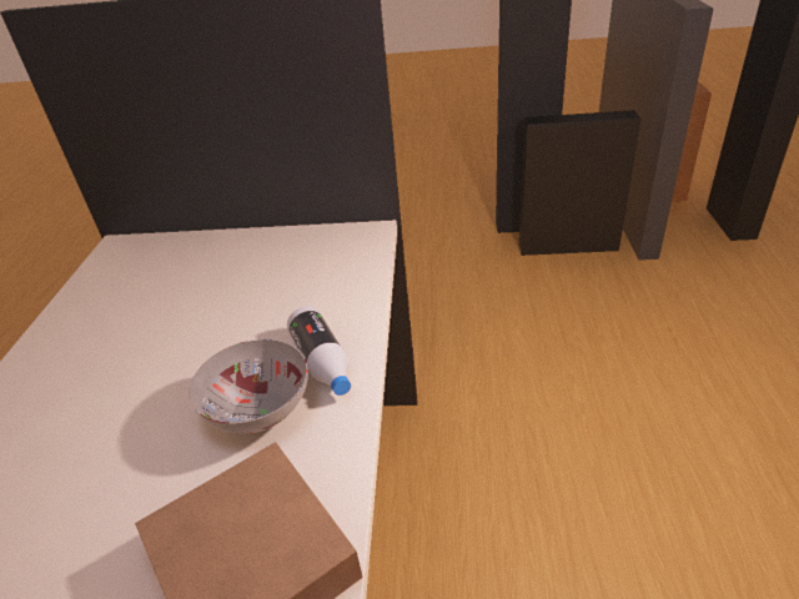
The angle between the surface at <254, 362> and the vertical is 33 degrees.
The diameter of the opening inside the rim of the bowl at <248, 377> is 7 in.
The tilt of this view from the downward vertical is 53 degrees.
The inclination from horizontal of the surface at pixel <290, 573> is 0 degrees.
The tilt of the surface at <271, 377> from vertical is 44 degrees.
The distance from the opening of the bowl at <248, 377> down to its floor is 3 in.
